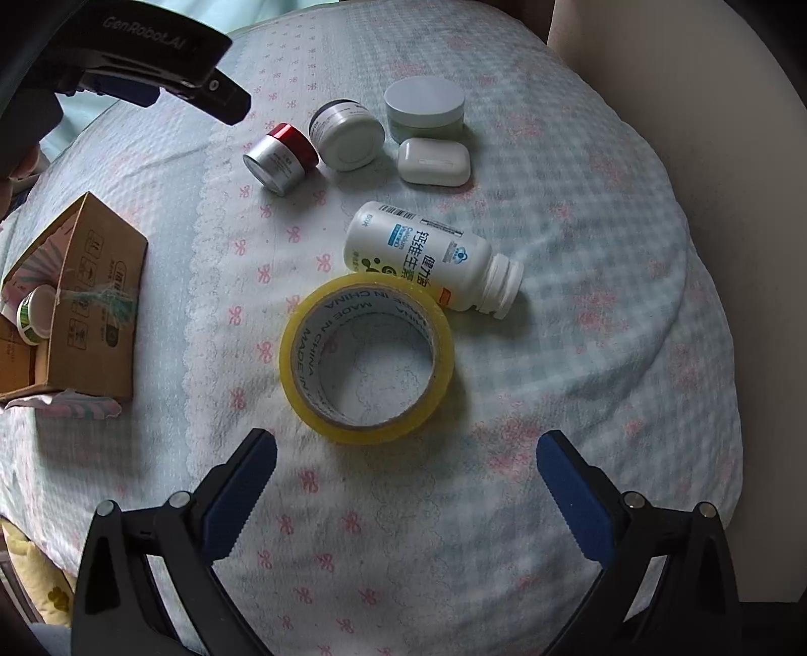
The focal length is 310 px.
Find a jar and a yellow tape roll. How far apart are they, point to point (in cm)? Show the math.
Jar: pixel (424, 105), depth ≈ 19.2 cm
Yellow tape roll: pixel (343, 299), depth ≈ 17.7 cm
Gap in the image plane ≈ 17.2 cm
Depth gap = 19.2 - 17.7 = 1.5 cm
Straight-line distance = √(gap in the image plane² + depth gap²) = √(17.2² + 1.5²) = 17.3 cm
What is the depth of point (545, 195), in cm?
21.5
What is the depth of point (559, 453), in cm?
9.5
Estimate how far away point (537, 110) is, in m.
0.234
